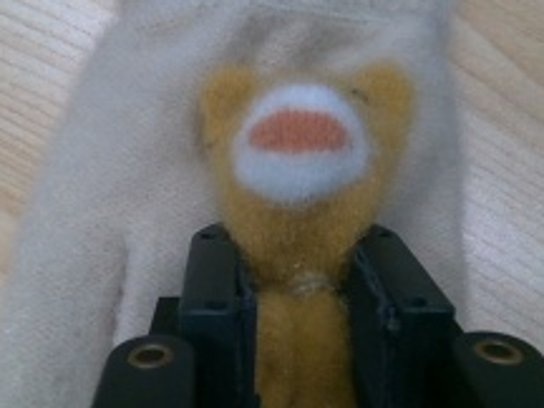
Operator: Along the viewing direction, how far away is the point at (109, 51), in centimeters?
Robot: About 11.4 centimeters
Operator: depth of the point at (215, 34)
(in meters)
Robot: About 0.108 meters
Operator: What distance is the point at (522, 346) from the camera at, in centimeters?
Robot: About 7.0 centimeters
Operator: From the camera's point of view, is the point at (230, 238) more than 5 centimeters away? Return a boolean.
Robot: True
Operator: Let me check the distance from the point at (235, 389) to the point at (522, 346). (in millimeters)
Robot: About 37 millimeters
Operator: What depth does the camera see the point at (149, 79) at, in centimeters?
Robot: About 10.5 centimeters
